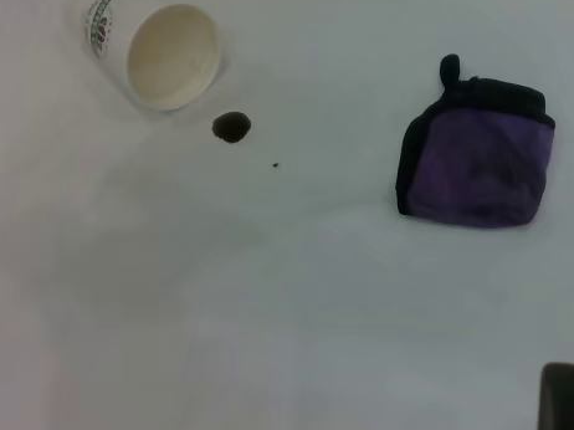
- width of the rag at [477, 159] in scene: 0.112 m
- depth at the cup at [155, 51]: 0.616 m
